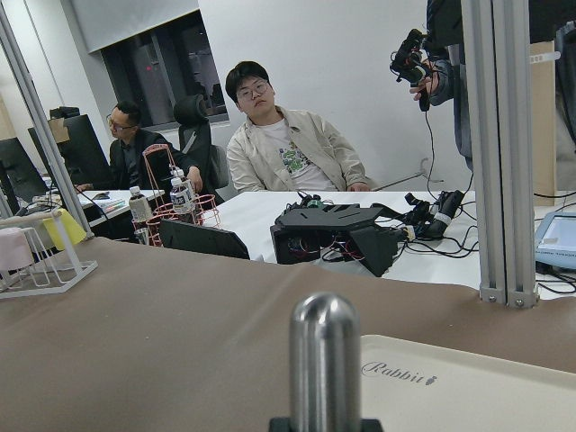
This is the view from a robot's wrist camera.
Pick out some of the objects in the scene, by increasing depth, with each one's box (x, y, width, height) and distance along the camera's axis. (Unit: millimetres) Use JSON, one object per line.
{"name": "beige rectangular tray", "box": [361, 335, 215, 97], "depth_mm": 472}
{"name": "light blue tablet device", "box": [535, 212, 41, 57], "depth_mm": 852}
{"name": "pink cloth", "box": [0, 228, 33, 43], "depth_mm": 939}
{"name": "yellow cloth", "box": [42, 209, 44, 41], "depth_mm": 1025}
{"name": "white wire rack", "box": [0, 209, 97, 90], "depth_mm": 1088}
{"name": "black computer monitor", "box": [159, 220, 90, 39], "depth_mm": 1111}
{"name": "plastic water bottle", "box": [129, 185, 24, 45], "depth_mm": 1318}
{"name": "plastic water bottle", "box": [170, 176, 24, 47], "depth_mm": 1326}

